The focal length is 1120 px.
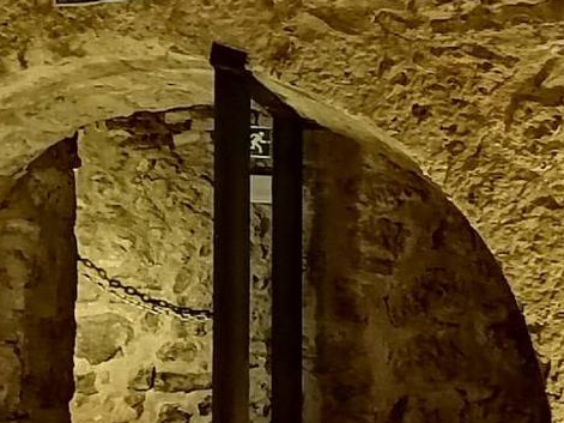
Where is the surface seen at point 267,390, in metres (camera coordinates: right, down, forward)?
(-0.07, 0.87, 5.39)

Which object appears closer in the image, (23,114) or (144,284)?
(23,114)

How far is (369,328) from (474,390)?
1.21 ft

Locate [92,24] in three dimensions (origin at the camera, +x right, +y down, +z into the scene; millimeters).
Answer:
(-480, -470, 2847)

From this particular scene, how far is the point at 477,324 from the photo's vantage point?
11.3 ft

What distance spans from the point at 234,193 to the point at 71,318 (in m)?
1.61

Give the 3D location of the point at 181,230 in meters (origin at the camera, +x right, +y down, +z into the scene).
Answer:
(-0.52, 0.10, 5.79)

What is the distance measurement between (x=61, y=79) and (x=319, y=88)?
0.77 m

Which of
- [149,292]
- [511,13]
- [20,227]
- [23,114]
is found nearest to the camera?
[511,13]

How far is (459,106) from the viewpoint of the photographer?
266cm

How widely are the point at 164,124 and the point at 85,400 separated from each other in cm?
150

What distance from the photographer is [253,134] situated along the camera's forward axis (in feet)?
15.5

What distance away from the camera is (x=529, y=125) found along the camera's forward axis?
8.59ft

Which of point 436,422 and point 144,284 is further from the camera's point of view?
point 144,284

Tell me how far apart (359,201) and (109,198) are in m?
2.51

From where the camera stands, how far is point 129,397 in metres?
5.66

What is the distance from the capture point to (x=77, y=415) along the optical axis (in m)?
5.68

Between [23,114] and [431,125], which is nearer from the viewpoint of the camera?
[431,125]

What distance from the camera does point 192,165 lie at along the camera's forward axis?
5838mm

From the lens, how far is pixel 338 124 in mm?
3247

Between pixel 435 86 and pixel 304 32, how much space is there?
0.34 metres

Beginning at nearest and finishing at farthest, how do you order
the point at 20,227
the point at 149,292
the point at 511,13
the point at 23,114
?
1. the point at 511,13
2. the point at 23,114
3. the point at 20,227
4. the point at 149,292

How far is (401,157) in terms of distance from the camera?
3023 millimetres
